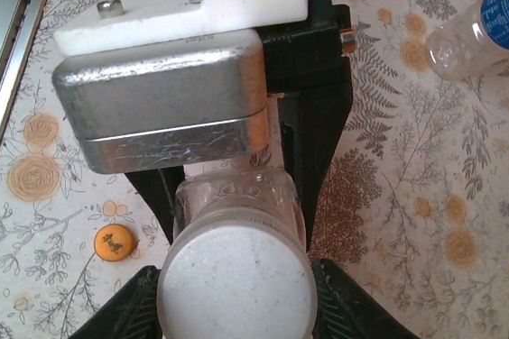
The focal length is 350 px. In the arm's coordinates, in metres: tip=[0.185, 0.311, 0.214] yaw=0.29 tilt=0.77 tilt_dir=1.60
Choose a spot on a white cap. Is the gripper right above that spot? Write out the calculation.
White cap: pixel (235, 298)
Going straight down, the gripper lands at: (235, 279)
Gap right in the picture ≈ -0.004 m
Gap up in the picture ≈ -0.003 m
Picture right, in the arm's axes = (cos(yaw), sin(yaw)) = (cos(0.29), sin(0.29)) = (0.958, 0.286)
Picture up, in the arm's axes = (-sin(yaw), cos(yaw)) = (-0.286, 0.958)
Move = gap right × picture right + gap up × picture up = -0.004 × (0.958, 0.286) + (-0.003) × (-0.286, 0.958) = (-0.003, -0.004) m
Target = tip + move = (0.185, 0.311) + (-0.003, -0.004) = (0.182, 0.307) m
Length of the move = √((-0.003)² + (-0.004)²) = 0.005 m
Lined up (within 0.02 m)? 0.005 < 0.02, so yes
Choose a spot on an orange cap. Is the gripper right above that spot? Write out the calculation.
Orange cap: pixel (115, 242)
Going straight down, the gripper lands at: (235, 279)
Gap right in the picture ≈ -0.048 m
Gap up in the picture ≈ 0.018 m
Picture right, in the arm's axes = (cos(yaw), sin(yaw)) = (cos(0.29), sin(0.29)) = (0.958, 0.286)
Picture up, in the arm's axes = (-sin(yaw), cos(yaw)) = (-0.286, 0.958)
Move = gap right × picture right + gap up × picture up = -0.048 × (0.958, 0.286) + 0.018 × (-0.286, 0.958) = (-0.051, 0.004) m
Target = tip + move = (0.185, 0.311) + (-0.051, 0.004) = (0.134, 0.315) m
Length of the move = √((-0.051)² + 0.004²) = 0.051 m
Lined up (within 0.02 m)? 0.051 ≥ 0.02, so no
